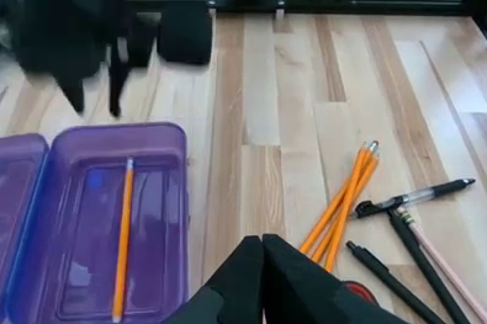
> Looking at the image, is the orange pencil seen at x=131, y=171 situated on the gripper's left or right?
Left.
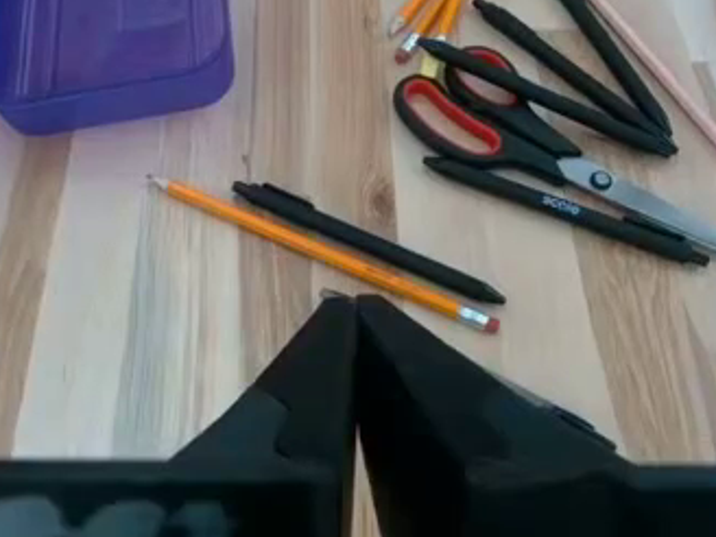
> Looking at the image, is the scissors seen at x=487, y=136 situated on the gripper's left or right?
Right.
